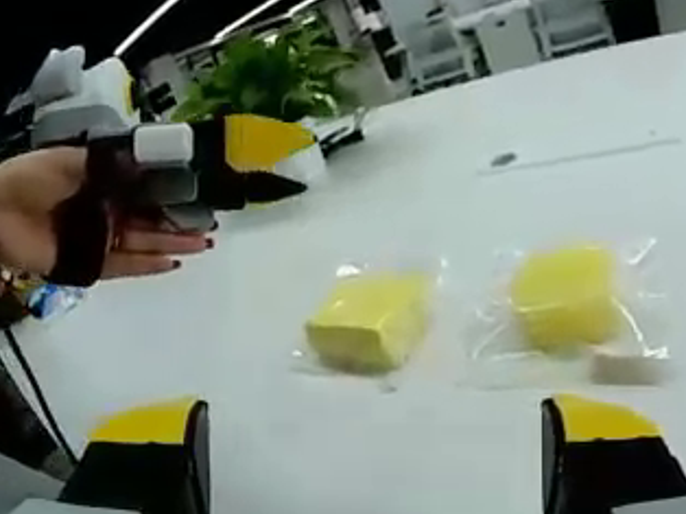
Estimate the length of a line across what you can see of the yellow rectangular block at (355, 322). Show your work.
True size ≈ 10.3 cm
Endpoints: (306, 322), (429, 322)
Apparent size = 429 - 306 = 123 px
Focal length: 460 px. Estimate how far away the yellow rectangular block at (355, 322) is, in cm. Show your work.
Depth = focal length * true size / apparent size = 460 * 10.3 / 123 = 38.5 cm
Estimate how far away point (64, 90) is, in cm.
23.9
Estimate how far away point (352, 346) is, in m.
0.359
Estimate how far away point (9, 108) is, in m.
4.478
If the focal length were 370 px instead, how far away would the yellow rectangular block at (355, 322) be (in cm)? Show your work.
Depth = focal length * true size / apparent size = 370 * 10.3 / 123 = 31.0 cm
